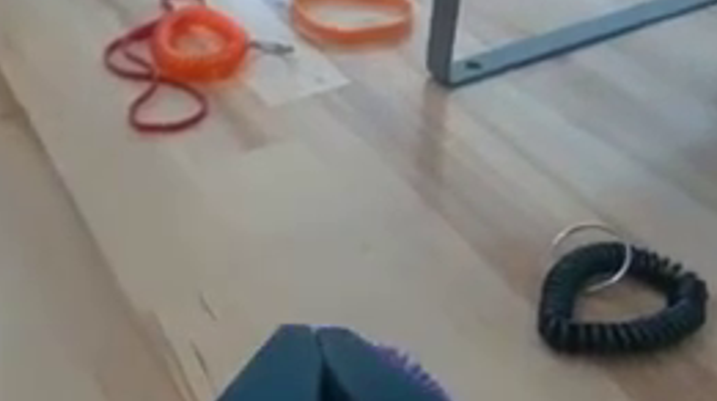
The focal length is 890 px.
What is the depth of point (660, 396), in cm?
24.7
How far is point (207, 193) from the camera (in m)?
0.330
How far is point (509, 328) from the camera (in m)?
0.271
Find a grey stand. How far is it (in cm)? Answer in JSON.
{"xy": [454, 70], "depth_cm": 38.9}
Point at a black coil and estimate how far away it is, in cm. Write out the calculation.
Pixel: (638, 336)
Edge pixels: (542, 298), (707, 298)
Apparent size = 707 - 542 = 165 px
True size ~ 4.8 cm
Depth = focal length * true size / apparent size = 890 * 4.8 / 165 = 25.9 cm
